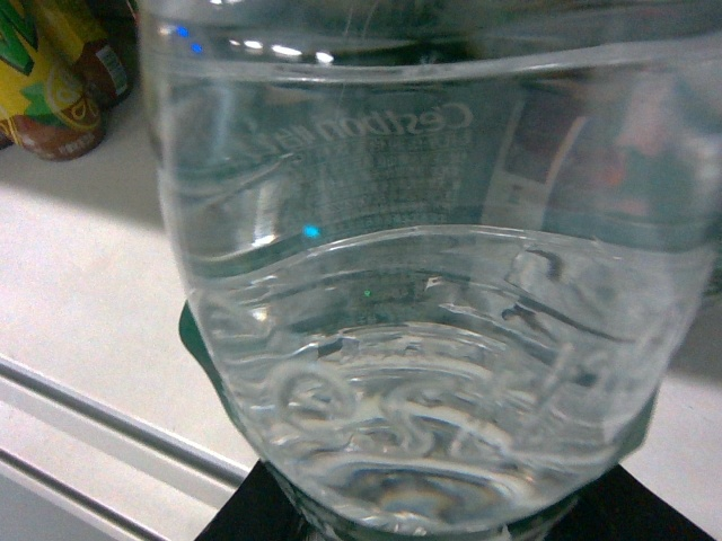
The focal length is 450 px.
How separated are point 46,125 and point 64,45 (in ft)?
0.208

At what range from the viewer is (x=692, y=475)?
0.592 ft

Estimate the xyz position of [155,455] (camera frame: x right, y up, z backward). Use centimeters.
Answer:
(-10.1, -8.3, -21.1)

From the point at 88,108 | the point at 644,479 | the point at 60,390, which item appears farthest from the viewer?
the point at 88,108

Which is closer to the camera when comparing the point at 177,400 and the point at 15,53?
the point at 177,400

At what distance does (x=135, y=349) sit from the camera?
0.241m

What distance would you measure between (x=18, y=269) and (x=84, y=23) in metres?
0.202

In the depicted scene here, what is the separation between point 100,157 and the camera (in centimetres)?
35.0

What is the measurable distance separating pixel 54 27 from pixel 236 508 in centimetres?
39.4

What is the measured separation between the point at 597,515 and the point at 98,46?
1.457ft

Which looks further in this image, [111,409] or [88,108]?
[88,108]

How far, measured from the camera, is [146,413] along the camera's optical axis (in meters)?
0.219

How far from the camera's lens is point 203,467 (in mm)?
205

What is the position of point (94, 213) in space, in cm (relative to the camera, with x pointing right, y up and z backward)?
(-19.2, 4.7, -31.1)

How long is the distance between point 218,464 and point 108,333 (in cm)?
10.5

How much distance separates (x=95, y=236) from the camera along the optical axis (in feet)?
0.978

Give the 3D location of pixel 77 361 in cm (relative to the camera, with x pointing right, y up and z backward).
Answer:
(-15.8, -4.3, -24.1)

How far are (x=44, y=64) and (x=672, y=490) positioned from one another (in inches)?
17.13

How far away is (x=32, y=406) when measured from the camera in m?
0.234

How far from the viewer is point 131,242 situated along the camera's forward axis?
29.1 centimetres

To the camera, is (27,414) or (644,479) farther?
(27,414)

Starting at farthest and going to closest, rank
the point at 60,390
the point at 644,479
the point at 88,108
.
1. the point at 88,108
2. the point at 60,390
3. the point at 644,479

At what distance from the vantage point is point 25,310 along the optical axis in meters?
0.265
